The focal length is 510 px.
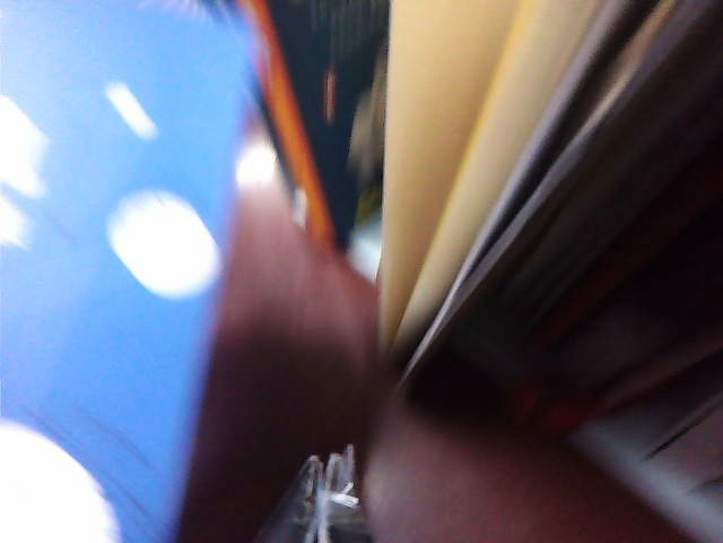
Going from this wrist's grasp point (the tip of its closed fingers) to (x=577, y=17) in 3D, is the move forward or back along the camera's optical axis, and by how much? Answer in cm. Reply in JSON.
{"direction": "back", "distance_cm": 2.7}

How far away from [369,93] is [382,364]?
0.463 ft

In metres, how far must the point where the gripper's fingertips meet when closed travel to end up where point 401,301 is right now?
0.11

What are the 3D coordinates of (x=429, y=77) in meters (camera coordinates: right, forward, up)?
(0.013, 0.106, 0.040)

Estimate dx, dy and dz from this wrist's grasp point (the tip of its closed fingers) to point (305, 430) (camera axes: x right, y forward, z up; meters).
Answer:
(-0.023, 0.167, -0.045)

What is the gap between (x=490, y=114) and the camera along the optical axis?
9.5 cm

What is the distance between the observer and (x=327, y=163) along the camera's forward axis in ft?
0.91

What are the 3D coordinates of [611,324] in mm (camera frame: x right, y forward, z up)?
(94, 200, -21)

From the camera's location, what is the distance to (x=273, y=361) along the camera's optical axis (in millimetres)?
285

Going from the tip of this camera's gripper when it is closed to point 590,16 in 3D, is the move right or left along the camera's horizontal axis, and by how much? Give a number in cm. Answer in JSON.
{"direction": "right", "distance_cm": 3.8}

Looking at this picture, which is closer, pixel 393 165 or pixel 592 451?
pixel 393 165

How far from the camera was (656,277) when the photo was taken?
0.17 metres

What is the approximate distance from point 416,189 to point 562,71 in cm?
6.3

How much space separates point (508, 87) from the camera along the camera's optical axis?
0.282 feet

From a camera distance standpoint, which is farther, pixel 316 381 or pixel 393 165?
pixel 316 381

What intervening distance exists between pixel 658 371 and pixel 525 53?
0.17 m

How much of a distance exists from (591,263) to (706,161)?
6.4 cm

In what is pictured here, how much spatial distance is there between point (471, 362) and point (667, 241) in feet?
0.44

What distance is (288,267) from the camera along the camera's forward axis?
317 millimetres

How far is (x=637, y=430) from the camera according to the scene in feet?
0.77

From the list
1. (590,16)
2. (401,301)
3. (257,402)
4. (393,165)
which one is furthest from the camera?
(257,402)

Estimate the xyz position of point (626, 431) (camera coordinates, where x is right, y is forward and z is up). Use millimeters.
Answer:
(118, 236, -74)

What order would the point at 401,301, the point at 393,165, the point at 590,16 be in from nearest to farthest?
the point at 590,16
the point at 393,165
the point at 401,301

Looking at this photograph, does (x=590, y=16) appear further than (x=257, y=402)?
No

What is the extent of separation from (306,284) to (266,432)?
0.289ft

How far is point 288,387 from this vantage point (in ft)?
0.91

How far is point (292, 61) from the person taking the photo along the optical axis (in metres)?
0.23
